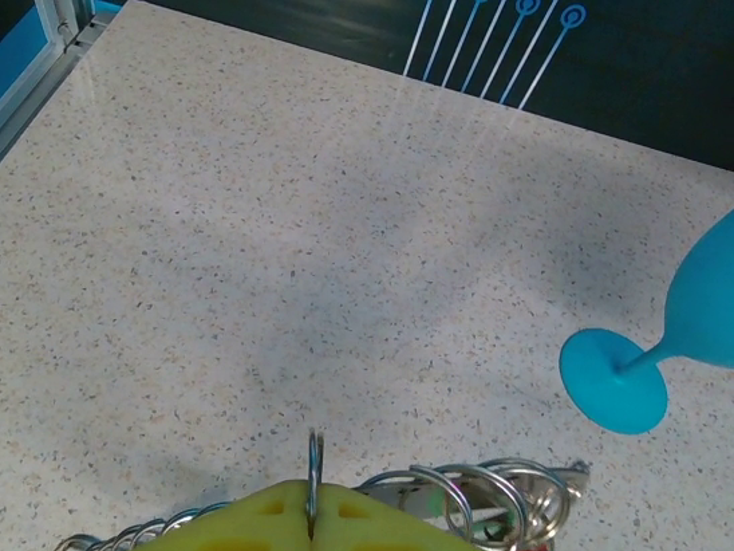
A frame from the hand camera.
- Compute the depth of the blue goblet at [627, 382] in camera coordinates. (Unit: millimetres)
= 343
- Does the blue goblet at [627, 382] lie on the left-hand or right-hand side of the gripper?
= right
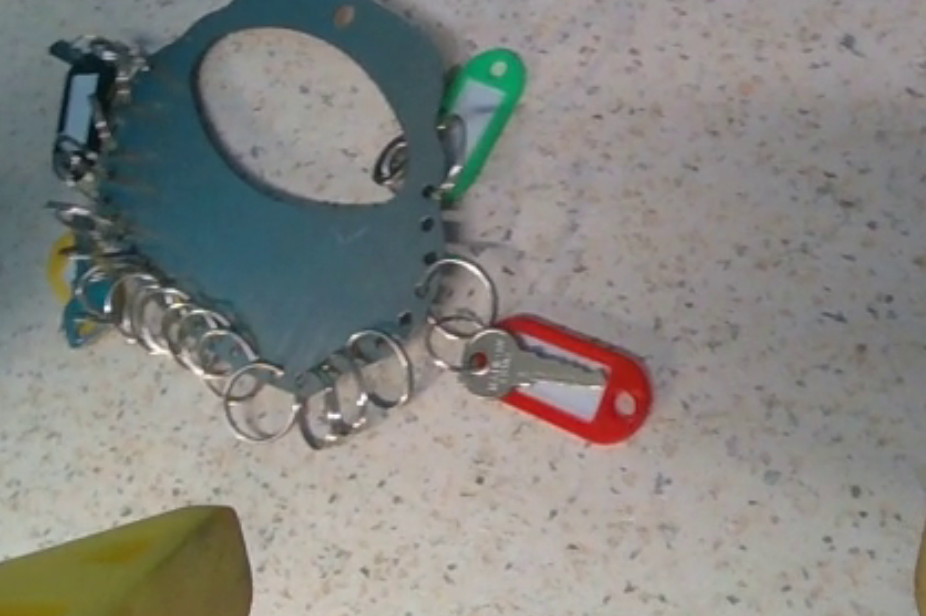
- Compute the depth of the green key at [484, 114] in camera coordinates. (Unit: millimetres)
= 248
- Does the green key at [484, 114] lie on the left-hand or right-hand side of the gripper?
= left
